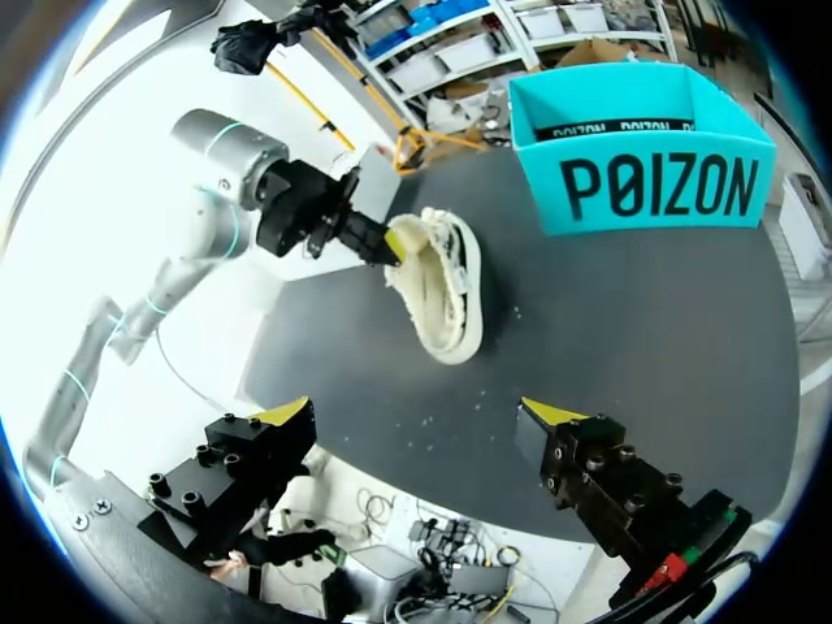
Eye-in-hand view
In a horizontally mirrored copy of this shot, the shoe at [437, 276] sits on which side of the teal shoebox, right or left? Right
If someone at the camera is told to take the leftmost of the two, which do they pick, the teal shoebox or the shoe? The shoe
Cutting a taut straight cable from the camera to each object, which object, the teal shoebox or the shoe, gets the shorter cable? The teal shoebox
Suppose both were swapped for identical balls at the same spots. Which ball would appear larger, the shoe or the teal shoebox? The teal shoebox
A scan reads the image's pixels row by row starting from the top. Which does it reach first, the teal shoebox or the shoe? The teal shoebox
